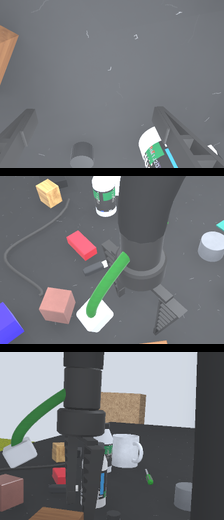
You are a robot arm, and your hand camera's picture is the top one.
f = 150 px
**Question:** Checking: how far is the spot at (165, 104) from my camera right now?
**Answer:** I'd estimate 13 centimeters.

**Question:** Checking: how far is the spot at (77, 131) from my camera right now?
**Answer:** I'd estimate 13 centimeters.

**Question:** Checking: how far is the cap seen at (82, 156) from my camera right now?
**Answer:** I'd estimate 13 centimeters.

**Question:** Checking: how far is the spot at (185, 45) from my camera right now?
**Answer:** I'd estimate 10 centimeters.

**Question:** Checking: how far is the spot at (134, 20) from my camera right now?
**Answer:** I'd estimate 9 centimeters.

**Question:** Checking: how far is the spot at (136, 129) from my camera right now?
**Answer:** I'd estimate 14 centimeters.

